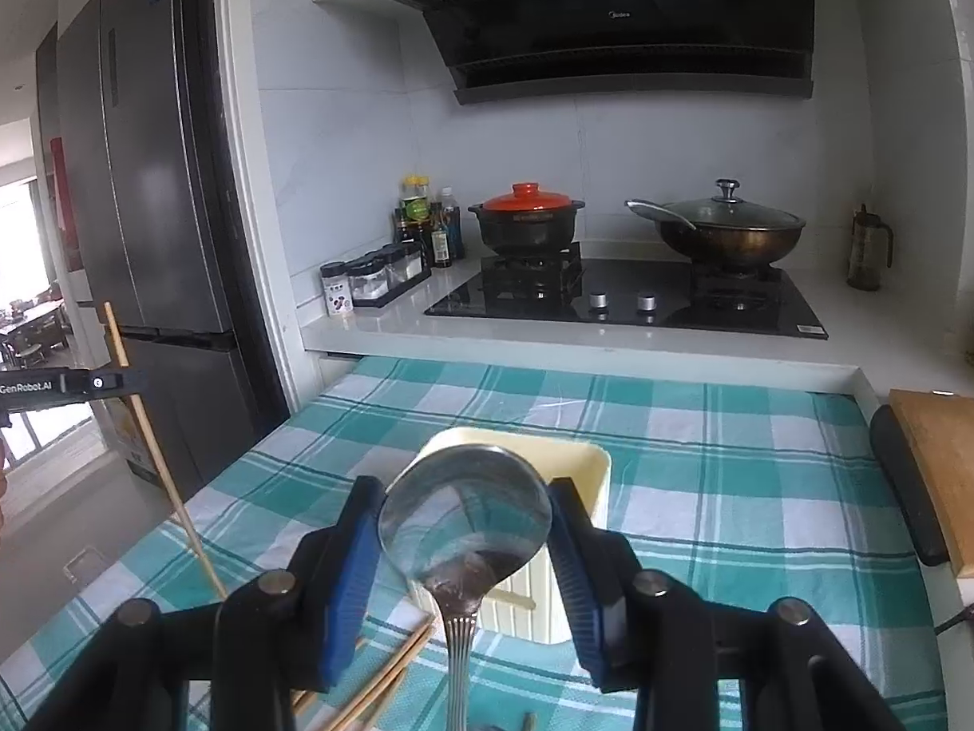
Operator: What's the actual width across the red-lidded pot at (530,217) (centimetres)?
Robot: 20.2 centimetres.
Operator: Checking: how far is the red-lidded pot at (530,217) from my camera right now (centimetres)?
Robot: 94.6 centimetres.
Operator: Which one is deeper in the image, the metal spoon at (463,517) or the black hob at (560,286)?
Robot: The black hob.
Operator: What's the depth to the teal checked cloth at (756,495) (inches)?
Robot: 18.2 inches.
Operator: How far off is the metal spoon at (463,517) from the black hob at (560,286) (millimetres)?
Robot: 912 millimetres.
